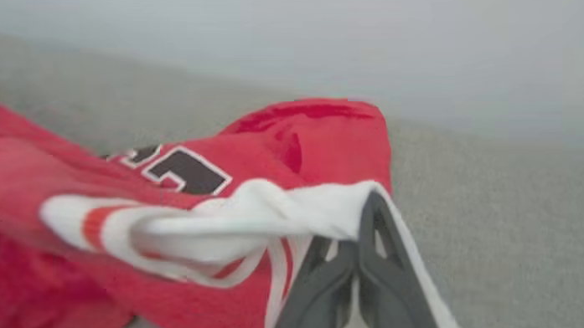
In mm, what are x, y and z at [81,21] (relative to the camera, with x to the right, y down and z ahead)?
(-273, -187, 563)

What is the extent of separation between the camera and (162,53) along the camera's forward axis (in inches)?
21.91

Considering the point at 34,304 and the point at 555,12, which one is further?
the point at 555,12

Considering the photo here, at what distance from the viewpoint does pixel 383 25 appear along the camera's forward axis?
0.427m

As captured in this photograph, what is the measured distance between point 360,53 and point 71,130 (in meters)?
0.292

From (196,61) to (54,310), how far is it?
389mm

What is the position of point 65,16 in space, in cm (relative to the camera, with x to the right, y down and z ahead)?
(-29.5, -19.4, 56.6)

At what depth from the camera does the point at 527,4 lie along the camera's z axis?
361 millimetres

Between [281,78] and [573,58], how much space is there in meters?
0.330

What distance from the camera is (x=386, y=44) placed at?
1.449 ft

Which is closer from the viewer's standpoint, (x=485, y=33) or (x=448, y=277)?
(x=448, y=277)

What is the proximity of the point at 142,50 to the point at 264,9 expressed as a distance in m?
0.195

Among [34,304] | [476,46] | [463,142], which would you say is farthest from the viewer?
[476,46]

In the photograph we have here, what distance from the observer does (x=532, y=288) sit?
23.1 centimetres

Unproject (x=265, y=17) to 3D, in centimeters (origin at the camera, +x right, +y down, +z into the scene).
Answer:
(-3.0, -16.5, 46.7)

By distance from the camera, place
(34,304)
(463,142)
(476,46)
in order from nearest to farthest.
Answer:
(34,304), (463,142), (476,46)

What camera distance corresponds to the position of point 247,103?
1.161 feet

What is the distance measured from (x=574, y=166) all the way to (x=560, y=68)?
0.530ft

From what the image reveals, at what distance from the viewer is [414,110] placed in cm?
49.0

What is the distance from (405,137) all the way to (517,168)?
3.36 inches

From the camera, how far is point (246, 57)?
0.517 m

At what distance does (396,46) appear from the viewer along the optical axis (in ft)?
1.442

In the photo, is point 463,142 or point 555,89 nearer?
point 463,142
